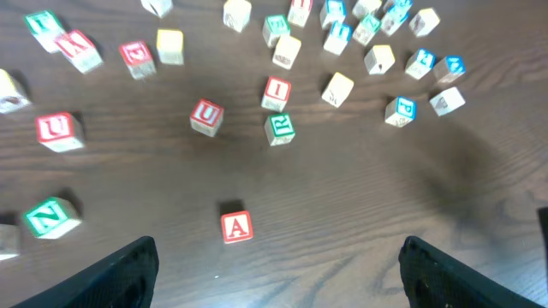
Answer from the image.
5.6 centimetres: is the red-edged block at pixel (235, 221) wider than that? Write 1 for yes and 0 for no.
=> 0
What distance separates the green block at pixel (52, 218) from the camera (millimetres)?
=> 263 millimetres.
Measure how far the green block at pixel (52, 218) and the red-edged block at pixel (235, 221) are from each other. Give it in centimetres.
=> 17.4 centimetres.
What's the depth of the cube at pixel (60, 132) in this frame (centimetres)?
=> 28.9 centimetres.
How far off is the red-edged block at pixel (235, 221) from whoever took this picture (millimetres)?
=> 301 millimetres.
